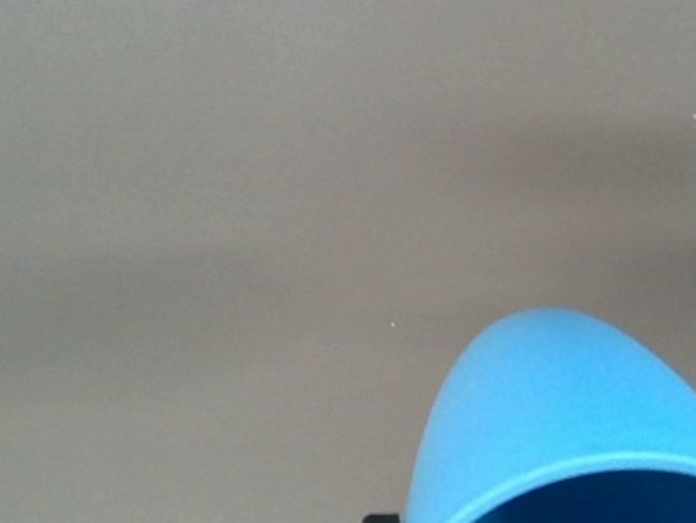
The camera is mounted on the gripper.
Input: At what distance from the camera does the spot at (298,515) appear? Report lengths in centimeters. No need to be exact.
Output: Estimated at 50cm.
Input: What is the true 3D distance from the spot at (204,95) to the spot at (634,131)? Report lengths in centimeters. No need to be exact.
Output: Roughly 23cm.
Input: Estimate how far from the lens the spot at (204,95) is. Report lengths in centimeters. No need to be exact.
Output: Close to 42cm.
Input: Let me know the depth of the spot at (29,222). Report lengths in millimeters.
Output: Around 456mm.
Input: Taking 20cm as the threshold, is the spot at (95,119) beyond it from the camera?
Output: yes
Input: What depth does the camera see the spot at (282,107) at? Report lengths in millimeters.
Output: Its depth is about 417mm.
